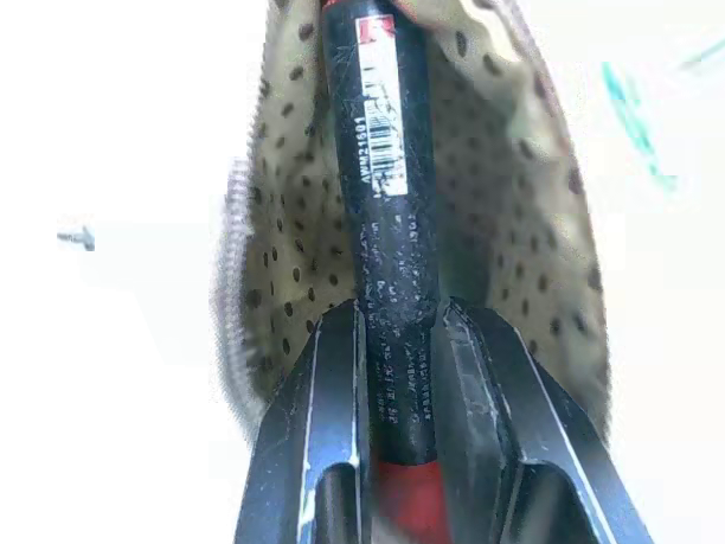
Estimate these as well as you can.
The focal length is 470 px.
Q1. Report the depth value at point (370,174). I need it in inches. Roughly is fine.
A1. 3 inches.

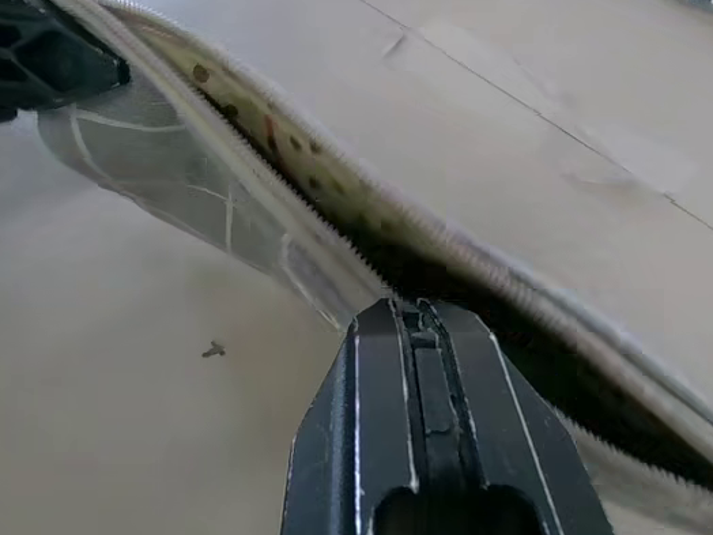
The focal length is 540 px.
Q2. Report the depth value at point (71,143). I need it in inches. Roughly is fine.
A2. 6 inches.

